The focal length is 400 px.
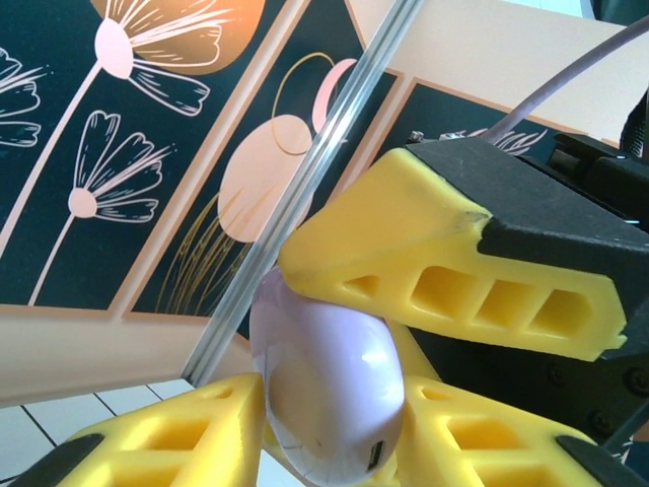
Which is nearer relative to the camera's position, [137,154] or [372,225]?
[372,225]

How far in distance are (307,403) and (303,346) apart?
1.1 cm

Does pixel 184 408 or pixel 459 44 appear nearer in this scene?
pixel 184 408

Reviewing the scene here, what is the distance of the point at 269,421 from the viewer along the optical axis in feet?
0.30

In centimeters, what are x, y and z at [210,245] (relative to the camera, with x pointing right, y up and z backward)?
(-19.1, 0.1, -68.5)

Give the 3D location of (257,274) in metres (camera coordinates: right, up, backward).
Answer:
(-0.130, -0.057, -0.801)

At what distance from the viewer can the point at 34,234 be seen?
42.8 cm

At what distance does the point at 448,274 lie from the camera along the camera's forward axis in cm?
7.9

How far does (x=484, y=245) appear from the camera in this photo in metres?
0.07

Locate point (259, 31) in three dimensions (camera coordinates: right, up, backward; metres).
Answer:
(-0.088, 0.297, -0.553)

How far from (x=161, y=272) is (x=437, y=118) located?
0.56 metres

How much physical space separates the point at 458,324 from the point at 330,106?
0.77 metres

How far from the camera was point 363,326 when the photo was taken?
0.08 metres

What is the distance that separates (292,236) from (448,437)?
0.156 ft

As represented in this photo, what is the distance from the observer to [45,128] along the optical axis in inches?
15.26

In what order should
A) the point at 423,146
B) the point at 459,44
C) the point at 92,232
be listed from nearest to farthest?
the point at 423,146 < the point at 92,232 < the point at 459,44

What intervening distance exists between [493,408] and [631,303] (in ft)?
0.10

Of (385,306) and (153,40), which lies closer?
(385,306)

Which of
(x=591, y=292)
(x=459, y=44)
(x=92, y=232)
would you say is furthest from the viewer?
(x=459, y=44)

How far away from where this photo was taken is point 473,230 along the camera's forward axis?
67 millimetres

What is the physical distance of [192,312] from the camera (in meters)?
0.73

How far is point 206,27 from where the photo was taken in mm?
482

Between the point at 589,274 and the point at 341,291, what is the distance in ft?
0.14
